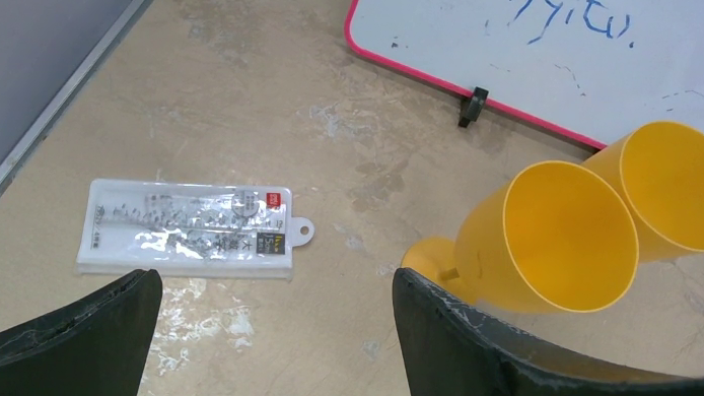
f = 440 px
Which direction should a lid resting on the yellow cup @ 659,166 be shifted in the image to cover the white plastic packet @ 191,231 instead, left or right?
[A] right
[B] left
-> B
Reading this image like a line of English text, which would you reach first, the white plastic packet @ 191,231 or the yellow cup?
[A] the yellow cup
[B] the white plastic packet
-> B
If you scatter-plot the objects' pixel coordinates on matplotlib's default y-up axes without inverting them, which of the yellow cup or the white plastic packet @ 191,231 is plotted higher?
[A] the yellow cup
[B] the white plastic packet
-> B
